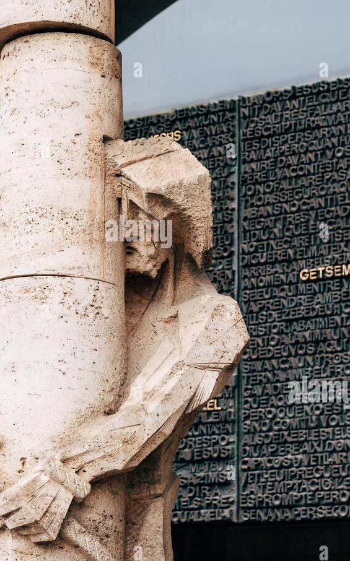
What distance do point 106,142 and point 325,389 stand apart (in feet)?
10.1

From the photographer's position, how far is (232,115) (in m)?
9.76

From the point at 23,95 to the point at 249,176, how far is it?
3261 millimetres

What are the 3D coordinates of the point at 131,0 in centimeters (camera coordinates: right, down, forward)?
(-36, -227, 1049)

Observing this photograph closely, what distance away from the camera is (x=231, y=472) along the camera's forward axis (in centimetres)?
929

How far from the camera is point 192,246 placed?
6.71 meters

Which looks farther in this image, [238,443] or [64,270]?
[238,443]

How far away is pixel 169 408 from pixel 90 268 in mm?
794

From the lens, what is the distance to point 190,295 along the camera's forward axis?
6819 millimetres

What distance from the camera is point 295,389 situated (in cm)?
913

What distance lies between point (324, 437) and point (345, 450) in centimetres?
17

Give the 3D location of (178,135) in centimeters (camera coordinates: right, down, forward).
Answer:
(3, -111, 999)

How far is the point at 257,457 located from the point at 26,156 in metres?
3.54

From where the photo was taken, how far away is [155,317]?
267 inches

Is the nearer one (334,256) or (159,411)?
(159,411)

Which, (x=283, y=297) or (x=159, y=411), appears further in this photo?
(x=283, y=297)

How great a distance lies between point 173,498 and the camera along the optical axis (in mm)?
6767

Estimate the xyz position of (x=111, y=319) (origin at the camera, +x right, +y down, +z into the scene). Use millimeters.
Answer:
(-314, 196, 6462)

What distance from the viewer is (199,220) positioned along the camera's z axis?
6.64 metres

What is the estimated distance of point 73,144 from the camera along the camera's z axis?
6.53 m

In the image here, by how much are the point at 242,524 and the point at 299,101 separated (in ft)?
10.1
